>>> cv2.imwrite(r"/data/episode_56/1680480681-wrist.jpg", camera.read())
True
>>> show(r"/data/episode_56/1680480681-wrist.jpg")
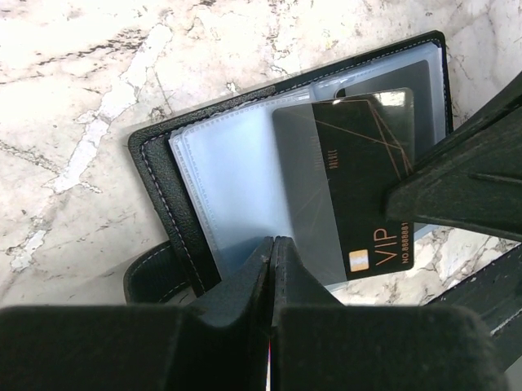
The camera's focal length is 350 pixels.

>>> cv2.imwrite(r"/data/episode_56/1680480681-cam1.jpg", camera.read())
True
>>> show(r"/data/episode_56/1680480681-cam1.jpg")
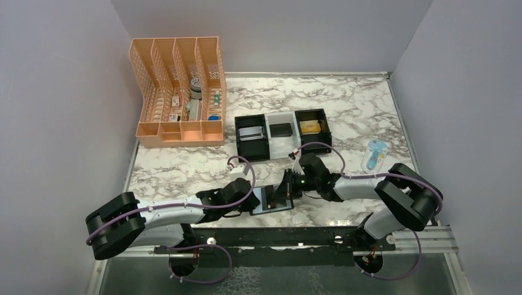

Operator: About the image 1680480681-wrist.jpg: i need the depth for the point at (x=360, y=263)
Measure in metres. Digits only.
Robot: 0.161
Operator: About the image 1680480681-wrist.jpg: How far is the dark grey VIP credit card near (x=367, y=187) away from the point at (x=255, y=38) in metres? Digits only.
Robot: 0.075
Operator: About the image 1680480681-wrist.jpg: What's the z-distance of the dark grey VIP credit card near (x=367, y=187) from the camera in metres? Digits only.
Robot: 0.149
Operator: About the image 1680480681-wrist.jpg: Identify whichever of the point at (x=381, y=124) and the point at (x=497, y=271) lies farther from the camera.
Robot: point at (x=497, y=271)
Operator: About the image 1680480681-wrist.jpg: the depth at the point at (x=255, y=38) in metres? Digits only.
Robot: 0.135
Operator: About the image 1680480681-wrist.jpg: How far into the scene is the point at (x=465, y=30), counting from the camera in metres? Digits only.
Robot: 0.187
